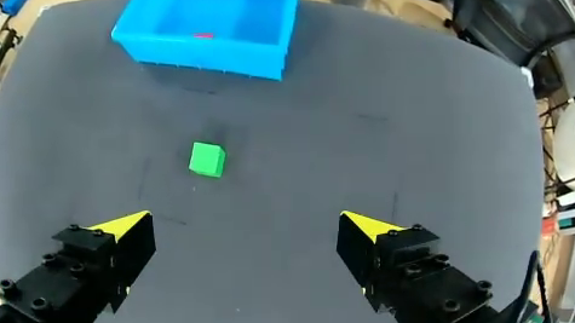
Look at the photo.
Question: how far is it the blue plastic box at (205, 12) to the green cube at (207, 157)
Answer: 23.2 cm

Question: How broad is the green cube?
Answer: 3.4 cm

Question: How far does the camera sit from the green cube?
Answer: 25.8 cm

Question: How far back from the lens is the blue plastic box at (205, 12)?
Answer: 36.0 cm

